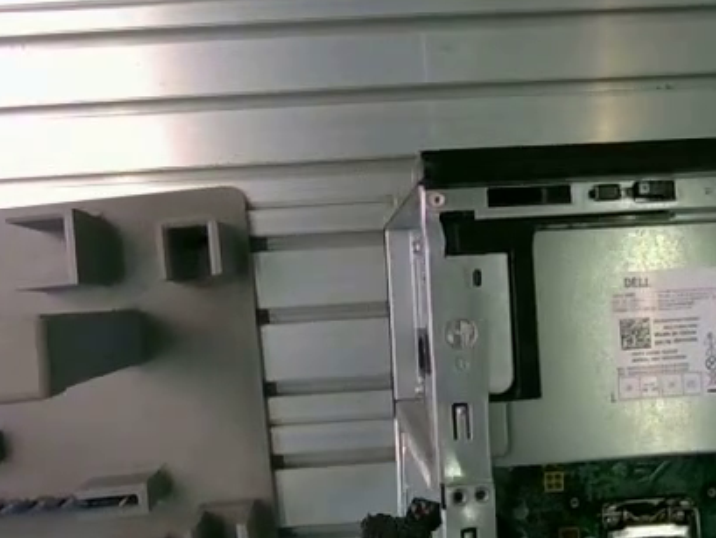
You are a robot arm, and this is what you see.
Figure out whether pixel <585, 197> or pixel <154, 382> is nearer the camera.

pixel <585, 197>

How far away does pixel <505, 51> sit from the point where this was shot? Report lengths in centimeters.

38.9 cm

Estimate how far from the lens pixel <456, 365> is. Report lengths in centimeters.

21.2 cm

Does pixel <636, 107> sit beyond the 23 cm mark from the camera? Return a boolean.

true

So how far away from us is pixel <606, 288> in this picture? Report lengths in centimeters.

22.7 cm

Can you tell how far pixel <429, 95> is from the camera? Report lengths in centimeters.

38.7 cm

